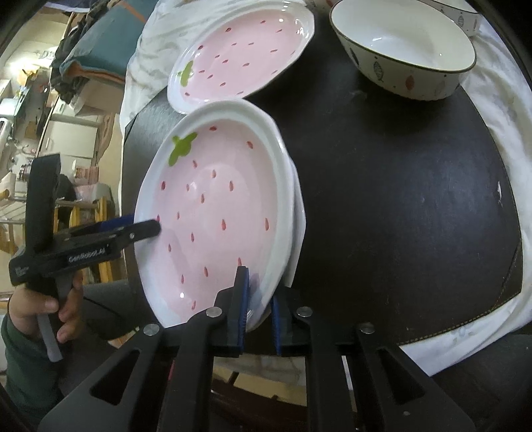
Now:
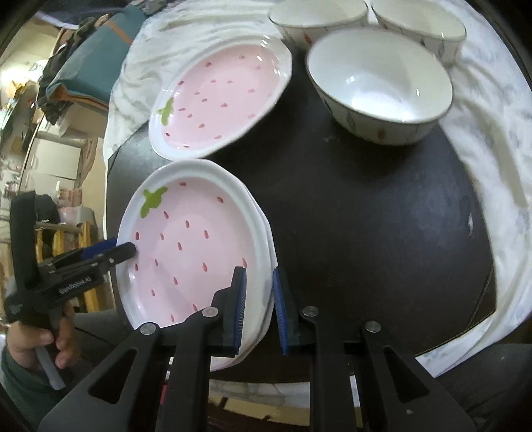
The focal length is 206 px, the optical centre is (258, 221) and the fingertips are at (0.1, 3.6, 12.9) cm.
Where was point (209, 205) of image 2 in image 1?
[238, 152]
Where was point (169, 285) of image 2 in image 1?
[186, 242]
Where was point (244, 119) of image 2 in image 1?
[267, 75]
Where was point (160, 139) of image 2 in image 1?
[180, 99]
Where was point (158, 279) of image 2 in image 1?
[176, 234]
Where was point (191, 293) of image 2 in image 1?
[205, 253]
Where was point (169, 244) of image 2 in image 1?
[193, 196]
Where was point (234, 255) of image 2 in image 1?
[257, 213]
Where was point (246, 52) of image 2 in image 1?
[267, 16]
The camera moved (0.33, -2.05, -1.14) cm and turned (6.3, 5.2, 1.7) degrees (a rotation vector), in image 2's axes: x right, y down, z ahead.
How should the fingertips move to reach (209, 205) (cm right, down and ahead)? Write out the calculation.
Same point in image 1: (238, 152)
Lens distortion: too large to triangulate
Estimated depth ~ 17.9 cm
Right of the camera = (x - centre x) * depth / focal length = (209 - 258) * 17.9 / 206 = -4.3 cm
Down from the camera = (y - centre y) * depth / focal length = (205 - 221) * 17.9 / 206 = -1.4 cm
From the fingertips = (right, down, depth) - fingertips = (-4.3, -1.4, 17.9) - (0.1, 3.6, 12.9) = (-4.4, -5.0, 5.0) cm
Would closing now pinch that exact spot? no
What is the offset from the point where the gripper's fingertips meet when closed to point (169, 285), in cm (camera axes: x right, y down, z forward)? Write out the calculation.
Same point in image 1: (186, 242)
Lens distortion: too large to triangulate
Estimated depth ~ 19.3 cm
Right of the camera ~ -9.3 cm
Down from the camera ~ 6.7 cm
From the fingertips = (right, down, depth) - fingertips = (-9.3, 6.7, 19.3) - (0.1, 3.6, 12.9) = (-9.4, 3.1, 6.4) cm
Would closing now pinch that exact spot? no
